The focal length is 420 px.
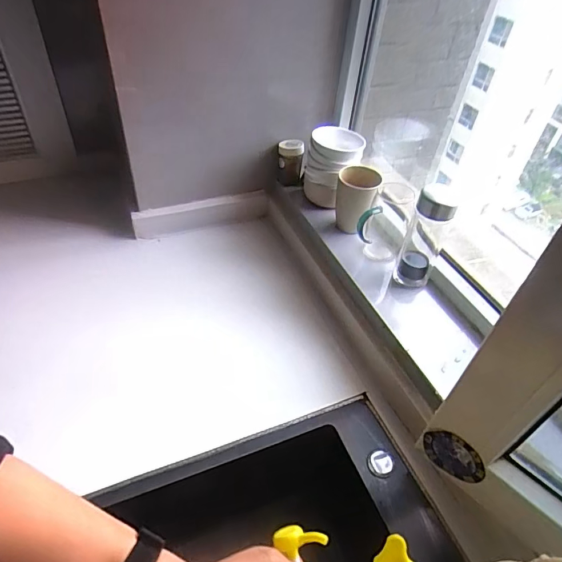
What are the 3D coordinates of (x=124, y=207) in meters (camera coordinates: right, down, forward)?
(-0.370, -0.173, 0.995)

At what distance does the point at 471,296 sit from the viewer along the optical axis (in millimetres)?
685

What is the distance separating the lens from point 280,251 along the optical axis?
86.3 cm

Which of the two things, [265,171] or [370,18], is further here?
[265,171]

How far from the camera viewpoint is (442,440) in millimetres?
445

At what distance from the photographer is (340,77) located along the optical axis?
2.837ft

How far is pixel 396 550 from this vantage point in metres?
0.263

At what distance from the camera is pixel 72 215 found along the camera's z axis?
1014 millimetres

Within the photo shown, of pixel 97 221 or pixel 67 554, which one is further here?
pixel 97 221

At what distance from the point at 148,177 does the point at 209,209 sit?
172 mm

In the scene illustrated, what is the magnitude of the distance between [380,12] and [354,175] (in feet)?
0.942

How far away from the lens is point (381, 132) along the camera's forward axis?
2.782 ft

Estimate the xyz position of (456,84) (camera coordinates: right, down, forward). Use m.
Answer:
(0.439, -0.491, 1.054)

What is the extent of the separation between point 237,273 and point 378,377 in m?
0.334

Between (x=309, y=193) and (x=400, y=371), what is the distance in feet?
1.277

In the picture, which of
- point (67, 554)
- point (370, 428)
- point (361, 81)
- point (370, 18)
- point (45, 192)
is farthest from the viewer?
point (45, 192)

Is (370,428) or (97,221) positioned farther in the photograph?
(97,221)

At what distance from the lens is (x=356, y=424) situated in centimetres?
61.3

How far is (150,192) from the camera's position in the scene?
0.964 m

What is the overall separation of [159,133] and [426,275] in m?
0.587

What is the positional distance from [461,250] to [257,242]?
1.288 ft

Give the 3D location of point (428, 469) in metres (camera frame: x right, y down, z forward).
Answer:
(0.198, 0.252, 0.564)

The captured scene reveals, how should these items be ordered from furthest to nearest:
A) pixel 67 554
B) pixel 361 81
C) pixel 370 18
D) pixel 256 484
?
pixel 361 81, pixel 370 18, pixel 256 484, pixel 67 554
